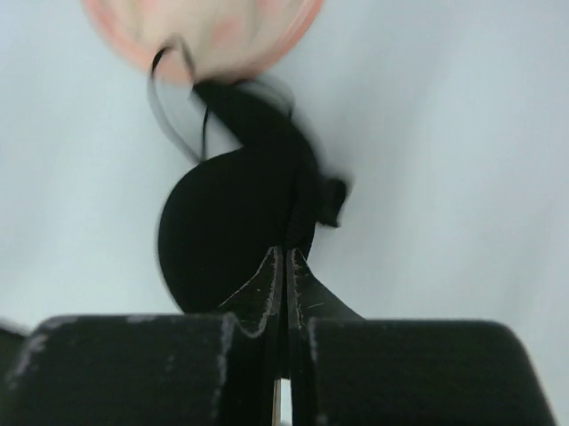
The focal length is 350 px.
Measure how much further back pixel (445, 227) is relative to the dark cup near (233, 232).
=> Estimated 7.3 centimeters.
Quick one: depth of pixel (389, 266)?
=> About 30.2 centimeters.
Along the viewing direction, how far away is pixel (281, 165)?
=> Maybe 23.7 centimeters.
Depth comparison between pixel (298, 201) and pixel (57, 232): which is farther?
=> Pixel (57, 232) lies farther out.
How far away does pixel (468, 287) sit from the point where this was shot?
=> 30.1 centimeters or so.
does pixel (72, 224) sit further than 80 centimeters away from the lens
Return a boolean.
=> False
